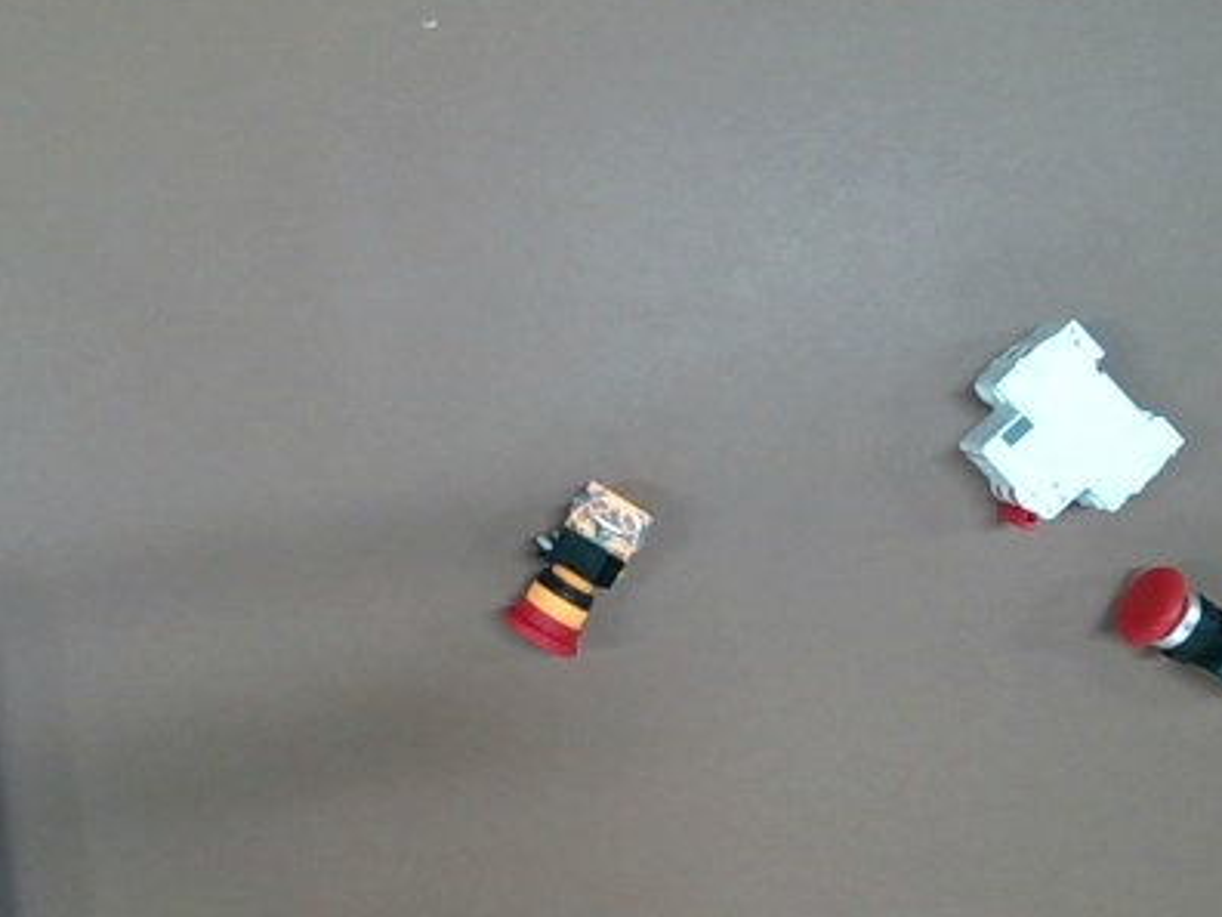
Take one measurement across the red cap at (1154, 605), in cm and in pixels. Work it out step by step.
True size ~ 3.6 cm
Edges: (1124, 636), (1182, 577)
Apparent size = sqrt((1182 - 1124)**2 + (636 - 577)**2) = 83 px
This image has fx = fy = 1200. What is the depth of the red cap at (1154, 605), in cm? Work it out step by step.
Depth = focal length * true size / apparent size = 1200 * 3.6 / 83 = 52.0 cm
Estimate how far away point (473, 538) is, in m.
0.563
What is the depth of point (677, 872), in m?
0.581
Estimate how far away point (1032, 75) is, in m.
0.526
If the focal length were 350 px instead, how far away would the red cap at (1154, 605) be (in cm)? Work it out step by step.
Depth = focal length * true size / apparent size = 350 * 3.6 / 83 = 15.2 cm
